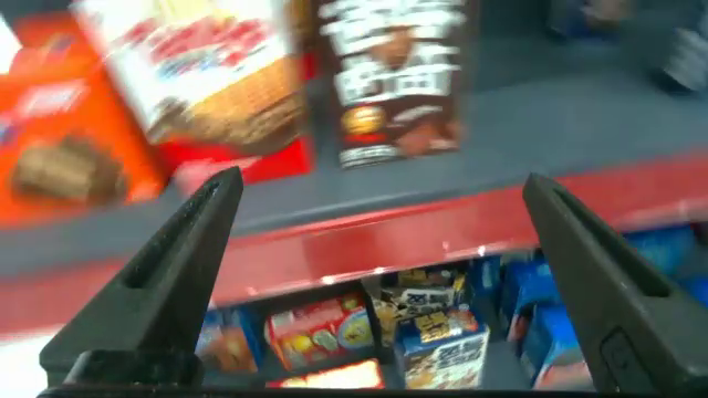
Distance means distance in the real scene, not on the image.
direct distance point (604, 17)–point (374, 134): 0.327 m
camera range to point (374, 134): 0.252 m
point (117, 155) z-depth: 0.251 m
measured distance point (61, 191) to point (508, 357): 0.587 m
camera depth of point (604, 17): 0.388 m
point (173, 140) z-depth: 0.242 m
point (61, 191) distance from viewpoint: 0.266 m
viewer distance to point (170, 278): 0.081 m
